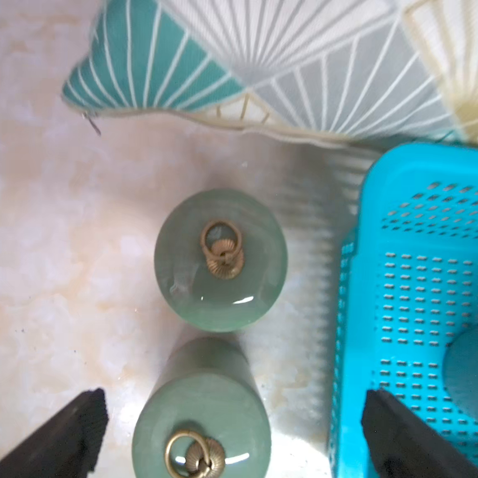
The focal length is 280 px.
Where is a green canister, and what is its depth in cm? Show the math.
Position in the image: (201, 431)
Endpoints: (138, 419), (267, 419)
Apparent span = 267 - 138 = 129 px
Real span ≈ 7.4 cm
Depth = focal length * real span / apparent span = 280 * 7.4 / 129 = 16.1 cm
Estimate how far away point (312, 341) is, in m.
0.250
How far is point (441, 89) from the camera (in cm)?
14.6
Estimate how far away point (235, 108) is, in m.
0.160
